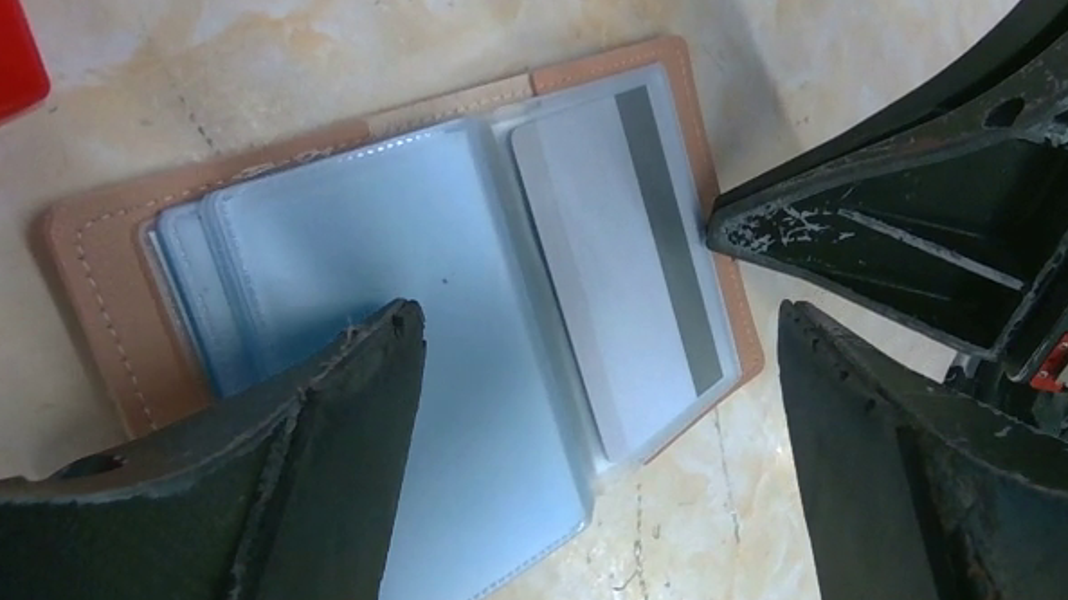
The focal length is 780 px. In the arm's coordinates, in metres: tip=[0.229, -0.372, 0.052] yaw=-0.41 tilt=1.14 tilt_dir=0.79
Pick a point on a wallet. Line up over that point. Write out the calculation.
Wallet: at (497, 202)
Going straight down, the gripper lands at: (504, 321)
Offset right in the picture: about -0.003 m
Offset up in the picture: about 0.027 m
Picture right, in the arm's axes = (cos(yaw), sin(yaw)) = (cos(-0.41), sin(-0.41)) = (0.917, -0.399)
Picture up, in the arm's axes = (-sin(yaw), cos(yaw)) = (0.399, 0.917)
Move = offset right * picture right + offset up * picture up = -0.003 * (0.917, -0.399) + 0.027 * (0.399, 0.917) = (0.008, 0.026) m
Target = tip + move = (0.229, -0.372) + (0.008, 0.026) = (0.237, -0.346) m
Length of the move = sqrt(0.008^2 + 0.026^2) = 0.027 m
Already lined up (within 0.02 m)? 0.027 >= 0.02, so no
